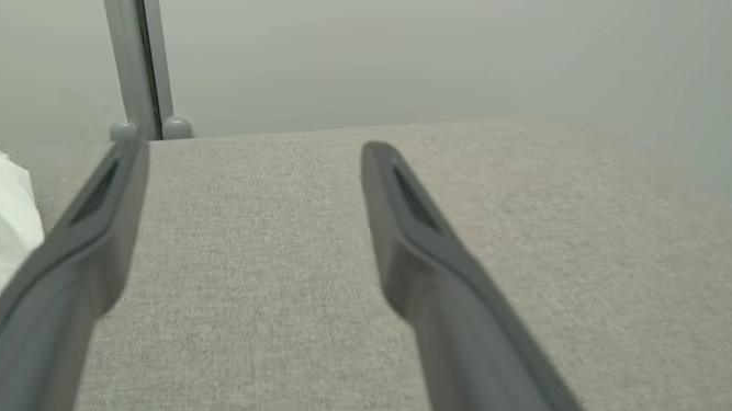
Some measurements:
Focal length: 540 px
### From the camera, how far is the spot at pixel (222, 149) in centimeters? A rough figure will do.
Roughly 39 cm

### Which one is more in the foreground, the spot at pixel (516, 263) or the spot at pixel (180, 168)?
The spot at pixel (516, 263)

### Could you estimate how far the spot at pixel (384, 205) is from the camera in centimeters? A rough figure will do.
Roughly 9 cm

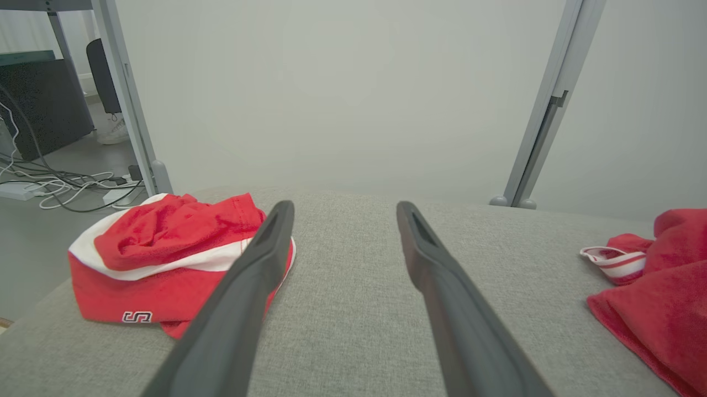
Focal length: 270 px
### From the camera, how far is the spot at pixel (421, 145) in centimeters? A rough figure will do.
Roughly 65 cm

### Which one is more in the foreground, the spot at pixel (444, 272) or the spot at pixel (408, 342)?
The spot at pixel (444, 272)

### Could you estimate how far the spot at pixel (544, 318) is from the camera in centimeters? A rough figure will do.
Roughly 22 cm

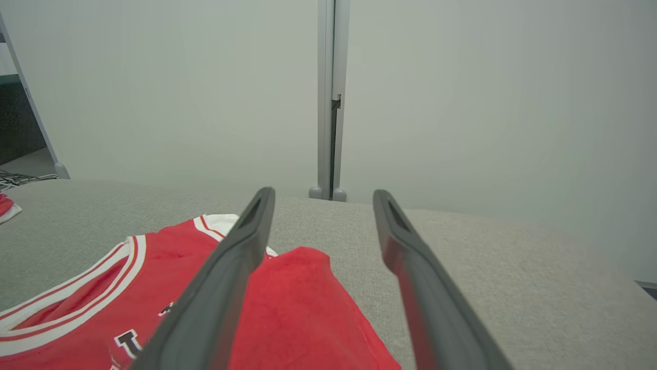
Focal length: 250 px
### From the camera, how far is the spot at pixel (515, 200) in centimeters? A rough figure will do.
Roughly 63 cm

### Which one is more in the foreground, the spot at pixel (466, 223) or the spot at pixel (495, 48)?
The spot at pixel (466, 223)

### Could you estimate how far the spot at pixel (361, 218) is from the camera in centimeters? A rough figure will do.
Roughly 38 cm

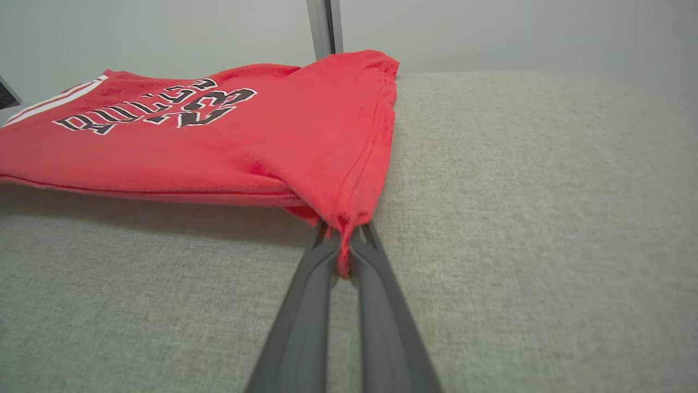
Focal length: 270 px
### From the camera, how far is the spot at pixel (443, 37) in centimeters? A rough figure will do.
Roughly 53 cm

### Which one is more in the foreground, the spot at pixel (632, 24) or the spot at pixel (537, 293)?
The spot at pixel (537, 293)

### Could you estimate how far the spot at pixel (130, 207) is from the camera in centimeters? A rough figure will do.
Roughly 17 cm

